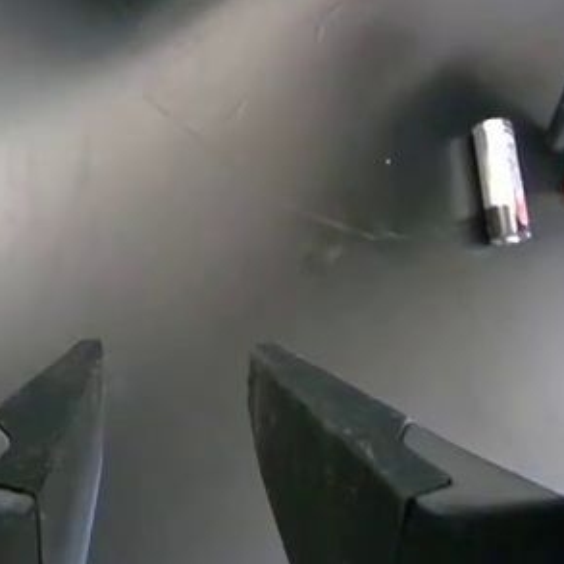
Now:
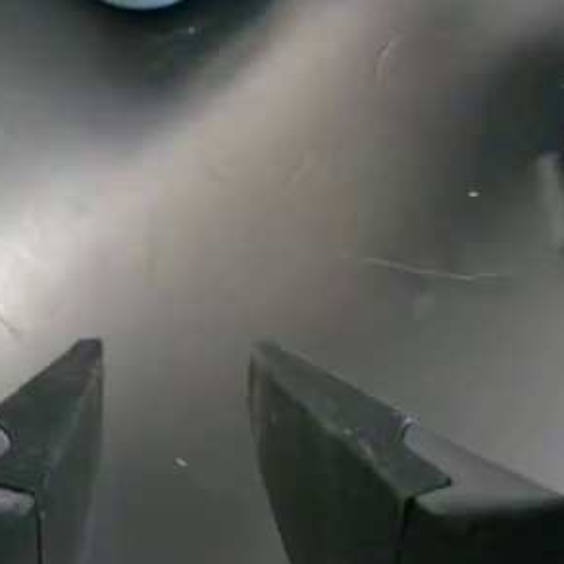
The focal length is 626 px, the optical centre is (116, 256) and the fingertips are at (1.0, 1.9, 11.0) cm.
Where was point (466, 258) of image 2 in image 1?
[375, 219]
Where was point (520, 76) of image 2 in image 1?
[442, 63]
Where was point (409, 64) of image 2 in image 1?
[349, 34]
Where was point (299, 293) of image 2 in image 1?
[225, 233]
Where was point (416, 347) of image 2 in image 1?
[324, 296]
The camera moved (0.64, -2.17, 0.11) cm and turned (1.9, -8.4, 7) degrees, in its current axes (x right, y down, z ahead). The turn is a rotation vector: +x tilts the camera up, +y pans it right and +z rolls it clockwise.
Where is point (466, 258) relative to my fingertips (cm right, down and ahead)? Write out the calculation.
Match in image 1: (375, 219)
Lens distortion: small
Without the rotation = (375, 219) rotated by (-1.9, 8.4, -7) degrees = (483, 198)
Disparity in y = 198 − 258 = -60 px
Pixels from centre = 198 − 256 = -58 px
Depth = (focal length × move down − pixels from centre × move ahead) / disparity = (626 × (-2.17) − (-58) × 0.11) / (-60) = (-1358.42 − (-6.38)) / (-60) = -1352.04 / (-60) = 22.5 cm
Right of the camera = (x − centre x) × depth / focal length = (466 − 116) × 22.5 / 626 = 12.6 cm
Down from the camera = (y − centre y) × depth / focal length = (258 − 256) × 22.5 / 626 = 0.1 cm
From the fingertips = (right, down, depth) − fingertips = (12.6, 0.1, 22.5) − (1.0, 1.9, 11.0) = (11.6, -1.8, 11.5) cm
Is that point where the fingertips would close? no
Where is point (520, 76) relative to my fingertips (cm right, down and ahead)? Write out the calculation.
Match in image 1: (442, 63)
Lens distortion: small
Without the rotation = (442, 63) rotated by (-1.9, 8.4, -7) degrees = (536, 22)
Disparity in y = 22 − 76 = -54 px
Pixels from centre = 22 − 256 = -234 px
Depth = (focal length × move down − pixels from centre × move ahead) / disparity = (626 × (-2.17) − (-234) × 0.11) / (-54) = (-1358.42 − (-25.74)) / (-54) = -1332.68 / (-54) = 24.7 cm
Right of the camera ≈ 16.2 cm
Down from the camera ≈ -7.2 cm
From the fingertips = (right, down, depth) − fingertips = (16.2, -7.2, 24.7) − (1.0, 1.9, 11.0) = (15.2, -9.1, 13.7) cm
Is that point where the fingertips would close? no
